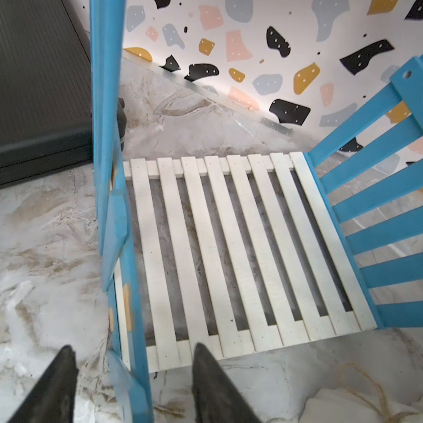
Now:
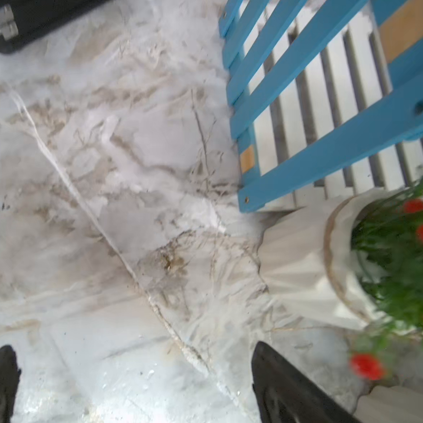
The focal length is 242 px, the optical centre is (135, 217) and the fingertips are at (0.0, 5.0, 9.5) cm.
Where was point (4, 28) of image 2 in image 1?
out of view
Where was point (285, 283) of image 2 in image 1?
out of view
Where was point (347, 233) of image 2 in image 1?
out of view
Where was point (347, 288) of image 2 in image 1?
out of view
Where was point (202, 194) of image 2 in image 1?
[87, 395]
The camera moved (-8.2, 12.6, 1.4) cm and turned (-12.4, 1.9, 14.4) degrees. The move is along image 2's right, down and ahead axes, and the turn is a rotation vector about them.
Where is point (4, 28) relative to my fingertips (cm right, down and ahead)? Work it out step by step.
In image 1: out of view, so can't triangulate
Estimated depth ~ 21.1 cm
Right of the camera ~ -11.3 cm
Down from the camera ~ -15.5 cm
Offset = (right, down, depth) - fingertips = (-11.3, -15.5, 21.1) - (0.0, 5.0, 9.5) = (-11.3, -20.5, 11.6) cm
Between the fingers? no
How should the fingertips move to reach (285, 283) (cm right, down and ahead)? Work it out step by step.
In image 1: out of view, so can't triangulate
Estimated depth ~ 19.3 cm
Right of the camera ~ 12.0 cm
Down from the camera ~ 4.9 cm
Offset = (right, down, depth) - fingertips = (12.0, 4.9, 19.3) - (0.0, 5.0, 9.5) = (12.0, -0.1, 9.8) cm
Between the fingers? no
